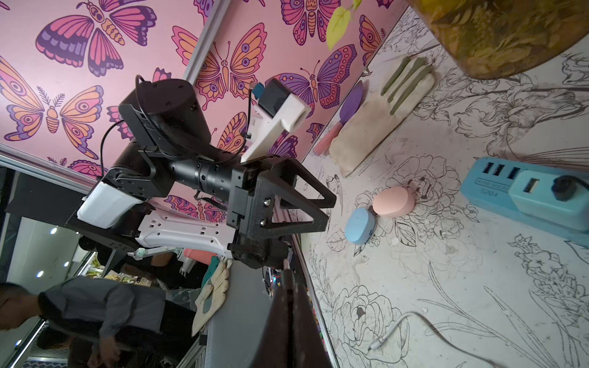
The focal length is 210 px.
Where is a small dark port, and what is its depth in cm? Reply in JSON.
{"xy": [532, 182], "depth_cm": 16.6}
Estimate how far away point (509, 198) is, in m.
0.206
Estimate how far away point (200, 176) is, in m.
0.242
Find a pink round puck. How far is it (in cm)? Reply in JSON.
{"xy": [393, 202], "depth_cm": 31.6}
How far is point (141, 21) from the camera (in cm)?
51.2
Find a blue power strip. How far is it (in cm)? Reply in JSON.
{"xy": [494, 173], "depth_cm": 22.6}
